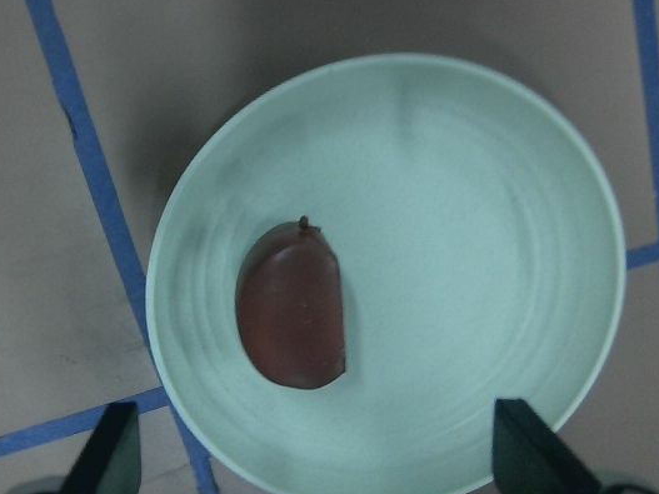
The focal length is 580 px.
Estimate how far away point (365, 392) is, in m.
0.27
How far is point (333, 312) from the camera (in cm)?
21.8
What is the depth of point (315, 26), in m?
0.23
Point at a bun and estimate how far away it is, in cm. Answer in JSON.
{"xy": [295, 308], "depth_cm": 21.4}
